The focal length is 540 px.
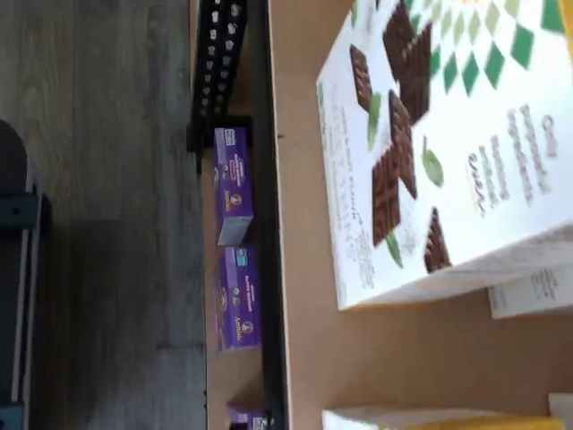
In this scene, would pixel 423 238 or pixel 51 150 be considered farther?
pixel 51 150

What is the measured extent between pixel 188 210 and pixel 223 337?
1.132 feet

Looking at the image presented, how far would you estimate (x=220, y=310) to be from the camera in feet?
2.608

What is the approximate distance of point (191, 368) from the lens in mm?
967

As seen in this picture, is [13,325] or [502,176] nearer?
[502,176]

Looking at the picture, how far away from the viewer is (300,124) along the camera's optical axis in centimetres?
32.7

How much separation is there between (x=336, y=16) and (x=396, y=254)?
7.90 inches

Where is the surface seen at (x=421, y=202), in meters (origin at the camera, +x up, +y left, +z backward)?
(0.008, -0.046, -0.195)

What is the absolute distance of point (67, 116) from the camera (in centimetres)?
104.8

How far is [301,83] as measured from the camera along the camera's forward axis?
13.17 inches

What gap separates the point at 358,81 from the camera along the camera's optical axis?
10.13 inches

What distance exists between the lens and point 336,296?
0.992 feet

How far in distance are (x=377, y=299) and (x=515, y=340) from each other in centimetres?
11.0

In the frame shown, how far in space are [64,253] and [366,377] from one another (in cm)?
81.9

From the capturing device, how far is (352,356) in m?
0.295

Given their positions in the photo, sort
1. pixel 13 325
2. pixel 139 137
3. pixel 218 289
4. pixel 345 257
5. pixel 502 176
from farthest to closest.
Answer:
pixel 139 137 > pixel 218 289 > pixel 13 325 > pixel 345 257 > pixel 502 176

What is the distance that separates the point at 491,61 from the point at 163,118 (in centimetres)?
100.1

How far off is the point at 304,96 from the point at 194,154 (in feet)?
2.556

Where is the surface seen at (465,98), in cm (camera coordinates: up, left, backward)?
(3.8, -5.2, -16.6)

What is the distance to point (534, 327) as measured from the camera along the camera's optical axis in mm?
321

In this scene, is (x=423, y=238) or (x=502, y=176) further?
(x=423, y=238)

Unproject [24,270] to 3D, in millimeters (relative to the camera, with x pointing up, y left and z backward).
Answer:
(-55, 324, -653)

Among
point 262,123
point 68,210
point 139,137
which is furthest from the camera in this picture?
point 139,137
